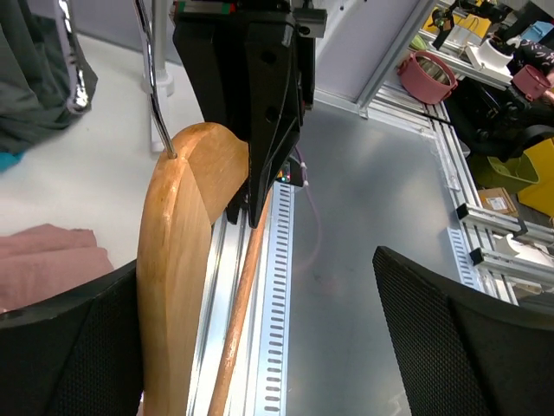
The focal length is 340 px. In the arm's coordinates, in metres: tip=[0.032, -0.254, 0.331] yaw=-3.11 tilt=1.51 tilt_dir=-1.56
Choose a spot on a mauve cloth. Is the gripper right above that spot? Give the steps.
Mauve cloth: pixel (47, 259)
Spot straight below the gripper: (190, 381)
Gap right in the picture ≈ -0.180 m
Gap up in the picture ≈ 0.103 m
Picture right, in the arm's axes = (cos(yaw), sin(yaw)) = (cos(-3.11), sin(-3.11)) = (-1.000, -0.032)
Picture up, in the arm's axes = (-sin(yaw), cos(yaw)) = (0.032, -1.000)
Move = gap right * picture right + gap up * picture up = -0.180 * (-1.000, -0.032) + 0.103 * (0.032, -1.000) = (0.183, -0.097) m
New position = tip + move = (0.032, -0.254) + (0.183, -0.097) = (0.215, -0.351) m
Length of the move = sqrt(0.183^2 + (-0.097)^2) = 0.207 m
Lined up (within 0.02 m)? 0.207 >= 0.02, so no
